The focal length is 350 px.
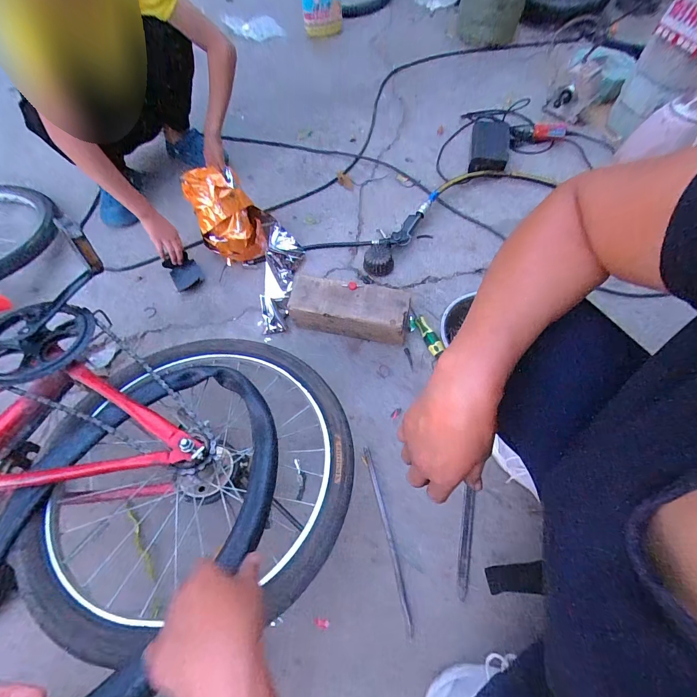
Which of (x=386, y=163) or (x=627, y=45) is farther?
(x=627, y=45)

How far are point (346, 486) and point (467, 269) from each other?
0.61 meters

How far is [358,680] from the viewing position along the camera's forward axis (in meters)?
0.54

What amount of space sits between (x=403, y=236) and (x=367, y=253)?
0.10 meters

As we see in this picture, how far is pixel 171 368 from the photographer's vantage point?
63.2cm

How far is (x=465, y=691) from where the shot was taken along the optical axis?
503 mm

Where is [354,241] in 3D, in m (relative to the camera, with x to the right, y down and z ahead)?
(0.015, -0.282, 0.906)

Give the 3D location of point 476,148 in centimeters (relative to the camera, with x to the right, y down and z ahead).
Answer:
(41.4, -64.7, 111.7)

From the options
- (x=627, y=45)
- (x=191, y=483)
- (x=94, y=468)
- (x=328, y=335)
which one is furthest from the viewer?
(x=627, y=45)

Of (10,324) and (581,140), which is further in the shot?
(581,140)

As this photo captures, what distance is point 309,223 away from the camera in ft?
3.07

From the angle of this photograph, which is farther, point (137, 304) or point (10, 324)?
point (137, 304)

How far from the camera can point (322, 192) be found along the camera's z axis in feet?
3.16

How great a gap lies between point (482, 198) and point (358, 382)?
24.25 inches

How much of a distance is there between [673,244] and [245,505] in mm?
515

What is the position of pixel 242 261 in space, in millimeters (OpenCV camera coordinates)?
(-256, -214, 846)

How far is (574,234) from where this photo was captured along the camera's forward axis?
29.7 cm

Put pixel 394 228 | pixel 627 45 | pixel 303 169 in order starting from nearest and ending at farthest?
pixel 394 228, pixel 303 169, pixel 627 45

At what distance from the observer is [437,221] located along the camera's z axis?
90.4 centimetres

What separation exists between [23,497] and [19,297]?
61.4 cm

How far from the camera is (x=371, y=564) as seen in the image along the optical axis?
0.61 metres

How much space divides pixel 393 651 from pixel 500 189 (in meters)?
1.06

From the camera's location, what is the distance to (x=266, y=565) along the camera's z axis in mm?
516
